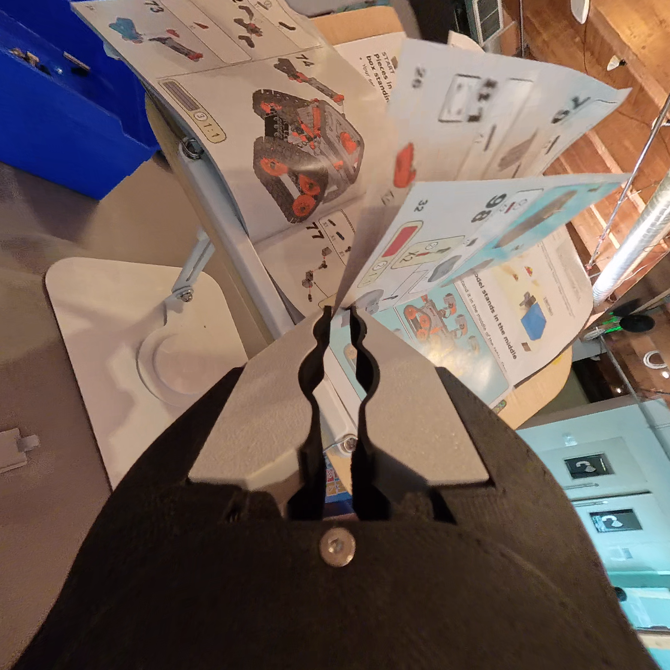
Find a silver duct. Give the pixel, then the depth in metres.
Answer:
[650, 220], 2.477 metres

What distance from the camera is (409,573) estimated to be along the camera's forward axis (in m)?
0.046

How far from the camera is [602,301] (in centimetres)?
449.6

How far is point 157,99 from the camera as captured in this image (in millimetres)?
177

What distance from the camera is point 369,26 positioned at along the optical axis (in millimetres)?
229

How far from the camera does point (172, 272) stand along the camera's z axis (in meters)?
0.340

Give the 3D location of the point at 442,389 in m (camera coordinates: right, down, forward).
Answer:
(0.031, 0.016, 0.086)

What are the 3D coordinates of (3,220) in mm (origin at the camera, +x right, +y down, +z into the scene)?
(-254, -88, 238)

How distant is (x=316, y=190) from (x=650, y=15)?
4.237 m

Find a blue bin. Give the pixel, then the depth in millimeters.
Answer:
(47, 107), 217 millimeters

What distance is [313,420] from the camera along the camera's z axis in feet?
0.249

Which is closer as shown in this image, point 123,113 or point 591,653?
point 591,653

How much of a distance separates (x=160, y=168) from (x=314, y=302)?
34.7 centimetres

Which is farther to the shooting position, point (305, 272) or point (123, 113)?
point (123, 113)

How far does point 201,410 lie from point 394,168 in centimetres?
8.1

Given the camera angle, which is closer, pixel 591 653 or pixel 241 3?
pixel 591 653

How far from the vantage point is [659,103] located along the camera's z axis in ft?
8.165

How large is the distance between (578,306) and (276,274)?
0.284 meters

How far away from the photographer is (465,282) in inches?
9.17
